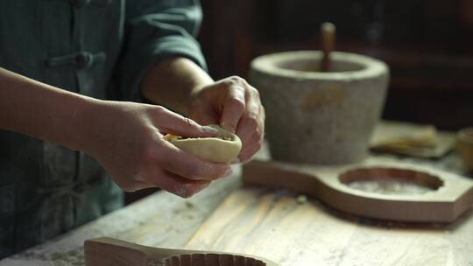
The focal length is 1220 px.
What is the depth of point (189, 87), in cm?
167.8
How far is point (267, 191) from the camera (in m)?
1.796
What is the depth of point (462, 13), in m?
2.403
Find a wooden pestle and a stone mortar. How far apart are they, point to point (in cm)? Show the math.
Wooden pestle: at (327, 44), depth ≈ 191.0 cm
Stone mortar: at (320, 105), depth ≈ 182.6 cm
Difference across the image ≈ 9.9 cm
Depth difference = 191.0 - 182.6 = 8.4 cm
Total distance = √(difference across the image² + depth difference²) = √(9.9² + 8.4²) = 13.0 cm
